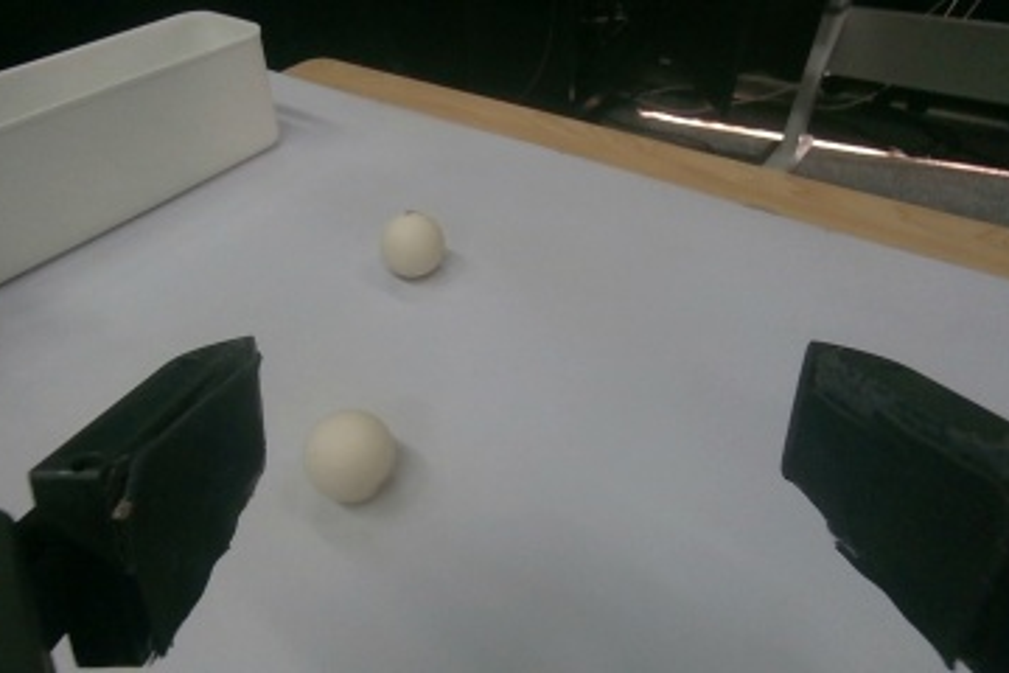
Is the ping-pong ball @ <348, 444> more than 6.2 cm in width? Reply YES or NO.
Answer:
NO
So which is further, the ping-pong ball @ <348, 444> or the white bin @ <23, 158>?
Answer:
white bin
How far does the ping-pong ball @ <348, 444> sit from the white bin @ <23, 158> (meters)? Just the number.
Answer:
0.300
